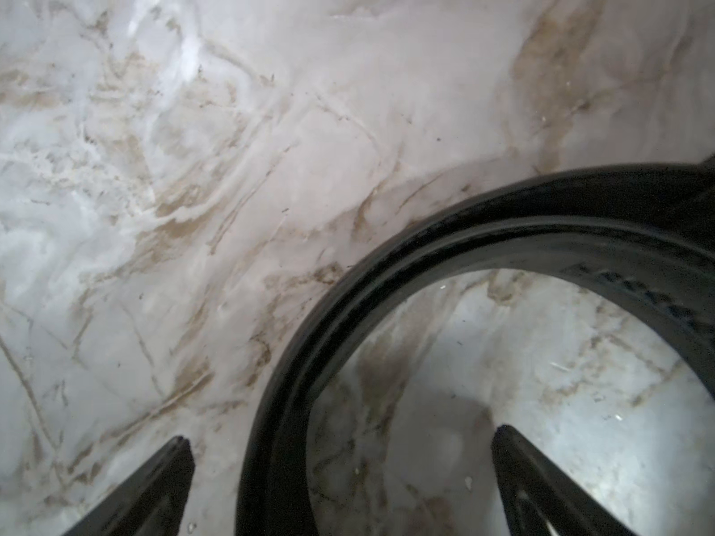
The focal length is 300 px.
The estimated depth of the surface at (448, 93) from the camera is 12.2 cm.
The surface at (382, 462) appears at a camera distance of 10.3 cm.
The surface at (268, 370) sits 11.2 cm from the camera.
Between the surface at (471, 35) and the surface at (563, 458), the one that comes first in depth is the surface at (563, 458).
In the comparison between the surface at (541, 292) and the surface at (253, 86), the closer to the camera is the surface at (541, 292).
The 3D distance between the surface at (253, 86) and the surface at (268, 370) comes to 11.5 cm.
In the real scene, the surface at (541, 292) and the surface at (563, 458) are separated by 4.9 cm, point to point.
